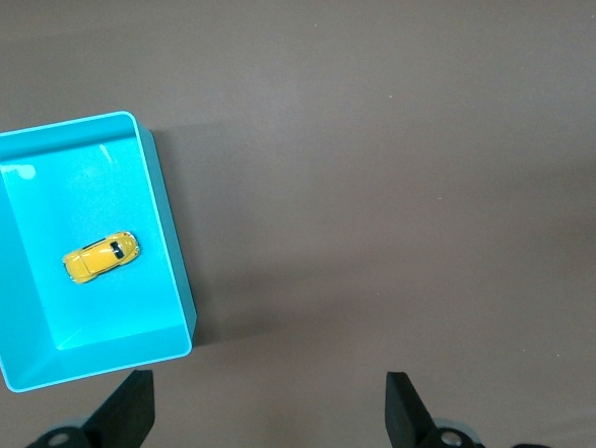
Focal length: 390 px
* **pixel column 65, row 114 depth (from camera):** 55.8 cm
* **line length pixel column 485, row 404 to pixel column 492, row 30:** 60.9 cm
* **camera-to-pixel column 492, row 30 distance:** 59.3 cm
* **depth of pixel column 132, row 82:** 56.0 cm
* **more distant: pixel column 485, row 404 or pixel column 0, row 262:** pixel column 485, row 404
* **depth to pixel column 93, row 227:** 58.3 cm
* **pixel column 478, row 165 depth from viewpoint:** 61.7 cm
